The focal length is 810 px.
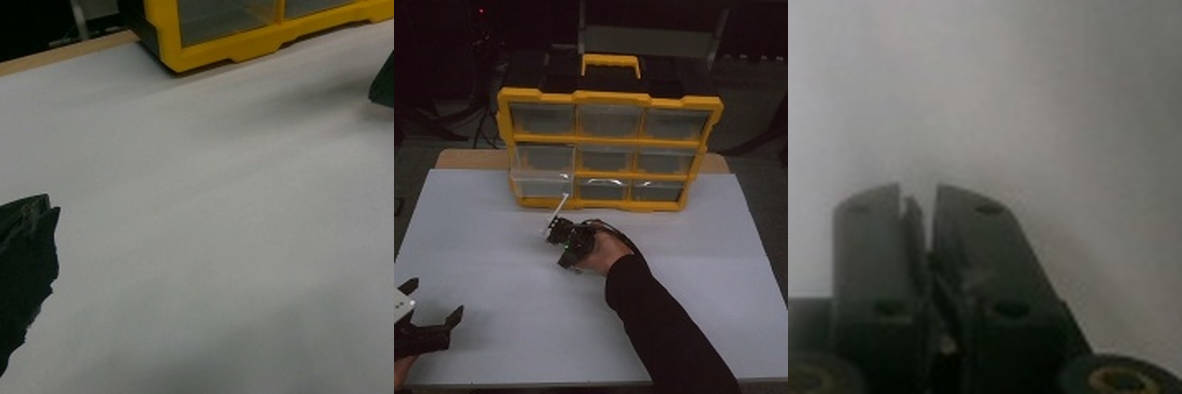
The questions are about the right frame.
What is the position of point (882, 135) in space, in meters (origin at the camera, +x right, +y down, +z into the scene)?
(-0.017, -0.010, 0.130)

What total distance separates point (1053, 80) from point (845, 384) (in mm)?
75

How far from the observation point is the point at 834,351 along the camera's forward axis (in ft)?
0.256

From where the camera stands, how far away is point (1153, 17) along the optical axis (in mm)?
136

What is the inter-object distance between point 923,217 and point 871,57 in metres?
0.027

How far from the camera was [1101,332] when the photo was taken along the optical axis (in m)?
0.134

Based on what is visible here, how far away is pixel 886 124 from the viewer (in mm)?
130

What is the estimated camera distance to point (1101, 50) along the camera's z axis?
13.5 centimetres

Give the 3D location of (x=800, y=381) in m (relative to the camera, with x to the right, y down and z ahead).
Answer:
(-0.017, 0.017, 0.071)

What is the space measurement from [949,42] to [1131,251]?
0.044 metres

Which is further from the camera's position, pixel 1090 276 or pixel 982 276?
pixel 1090 276

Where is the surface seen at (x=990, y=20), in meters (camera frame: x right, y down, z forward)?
(0.000, -0.028, 0.133)

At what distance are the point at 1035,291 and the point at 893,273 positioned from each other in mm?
15

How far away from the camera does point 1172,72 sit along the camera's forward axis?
13.6 centimetres

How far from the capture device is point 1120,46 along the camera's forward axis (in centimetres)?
13.5

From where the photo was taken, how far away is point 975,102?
132 millimetres

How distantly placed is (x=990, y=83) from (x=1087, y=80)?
0.015 m

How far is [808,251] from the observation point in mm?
128
